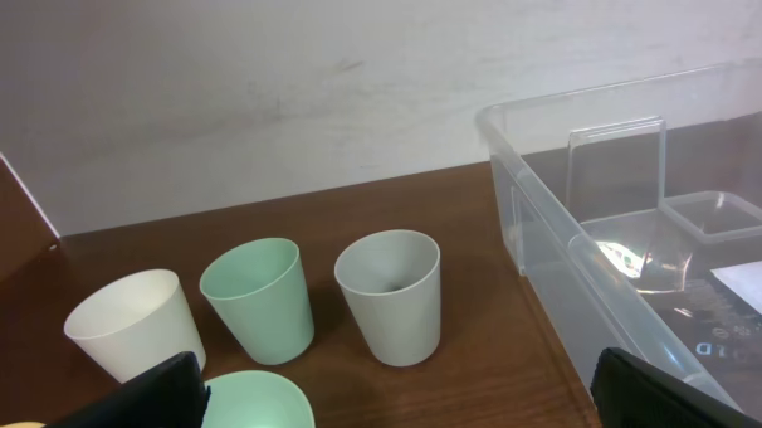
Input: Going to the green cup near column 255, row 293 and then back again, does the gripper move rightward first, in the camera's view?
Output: no
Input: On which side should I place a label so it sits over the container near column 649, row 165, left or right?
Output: right
